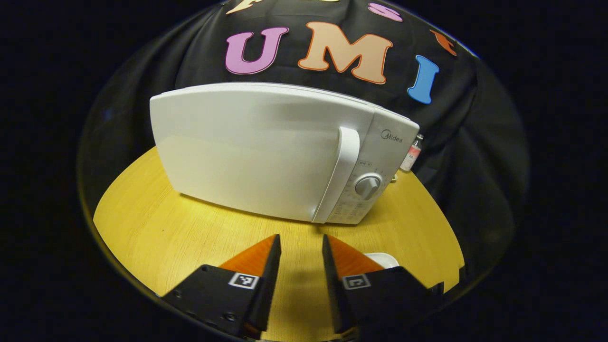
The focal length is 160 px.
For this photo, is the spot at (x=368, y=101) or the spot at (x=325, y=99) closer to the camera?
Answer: spot at (x=325, y=99)
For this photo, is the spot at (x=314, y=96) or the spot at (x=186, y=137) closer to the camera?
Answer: spot at (x=314, y=96)
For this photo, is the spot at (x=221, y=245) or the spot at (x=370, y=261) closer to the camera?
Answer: spot at (x=370, y=261)
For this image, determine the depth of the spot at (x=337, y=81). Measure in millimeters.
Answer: 471
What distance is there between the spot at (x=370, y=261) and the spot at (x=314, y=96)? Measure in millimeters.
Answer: 170
